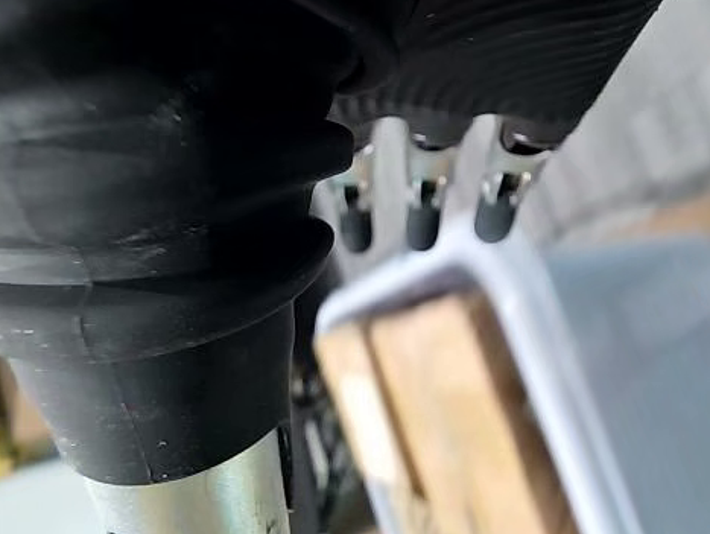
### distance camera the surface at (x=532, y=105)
9.3 centimeters

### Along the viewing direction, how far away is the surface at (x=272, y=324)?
6.8 centimeters

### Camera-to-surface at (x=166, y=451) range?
6.8 centimeters

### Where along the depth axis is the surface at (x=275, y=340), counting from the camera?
7.0 centimeters

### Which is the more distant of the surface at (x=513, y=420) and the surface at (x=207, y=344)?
The surface at (x=513, y=420)

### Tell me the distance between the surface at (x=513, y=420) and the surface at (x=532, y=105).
28.1 centimeters

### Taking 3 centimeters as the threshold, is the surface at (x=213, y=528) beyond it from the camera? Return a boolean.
True

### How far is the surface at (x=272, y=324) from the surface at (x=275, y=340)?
0.3 centimeters

